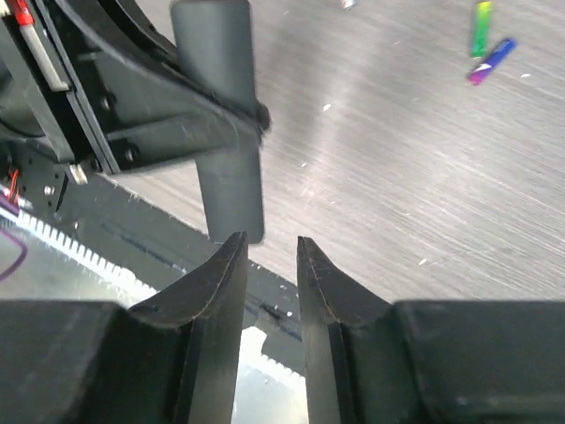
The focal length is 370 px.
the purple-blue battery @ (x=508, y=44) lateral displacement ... 0.193 metres right.
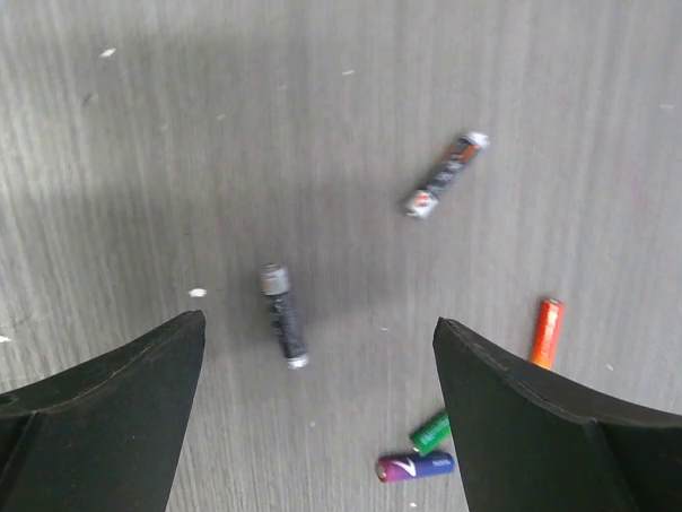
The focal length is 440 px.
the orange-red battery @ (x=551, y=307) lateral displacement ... 0.119 metres right.
